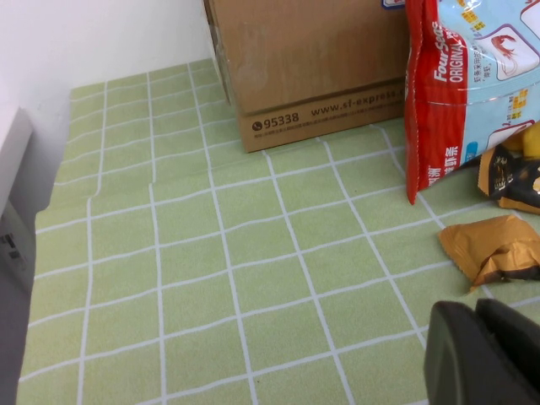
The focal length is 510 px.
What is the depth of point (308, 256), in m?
0.341
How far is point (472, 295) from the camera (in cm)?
29.8
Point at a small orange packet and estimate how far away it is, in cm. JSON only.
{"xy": [494, 246], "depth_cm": 28.8}
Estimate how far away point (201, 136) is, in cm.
47.6
